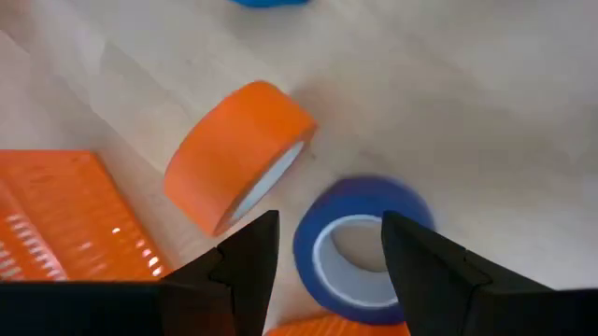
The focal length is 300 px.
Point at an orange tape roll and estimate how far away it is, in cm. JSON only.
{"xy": [237, 153], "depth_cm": 9.2}
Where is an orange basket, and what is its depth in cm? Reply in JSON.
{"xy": [47, 224], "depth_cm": 14.9}
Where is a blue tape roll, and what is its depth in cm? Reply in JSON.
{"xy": [360, 245], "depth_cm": 15.0}
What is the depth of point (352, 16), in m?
0.122
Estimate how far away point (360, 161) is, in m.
0.138
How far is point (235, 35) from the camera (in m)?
0.142
